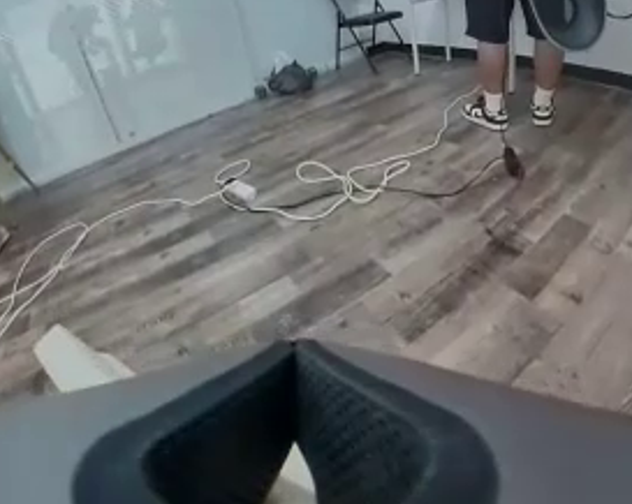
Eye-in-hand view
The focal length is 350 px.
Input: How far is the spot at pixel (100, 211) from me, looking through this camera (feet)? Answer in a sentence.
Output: That's 5.1 ft.
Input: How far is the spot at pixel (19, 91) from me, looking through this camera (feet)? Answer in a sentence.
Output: That's 5.3 ft.
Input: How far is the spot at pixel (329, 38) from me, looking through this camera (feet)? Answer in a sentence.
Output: That's 8.4 ft.
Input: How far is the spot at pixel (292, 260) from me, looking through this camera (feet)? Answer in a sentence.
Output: That's 3.6 ft.
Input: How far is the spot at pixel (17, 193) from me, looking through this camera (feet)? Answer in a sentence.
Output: That's 6.3 ft.
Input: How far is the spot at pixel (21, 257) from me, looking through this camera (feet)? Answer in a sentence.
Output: That's 4.5 ft.
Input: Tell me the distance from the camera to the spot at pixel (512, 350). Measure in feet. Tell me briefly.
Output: 2.4 ft.
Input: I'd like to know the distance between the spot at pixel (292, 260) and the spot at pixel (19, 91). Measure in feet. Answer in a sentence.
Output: They're about 7.1 ft apart.
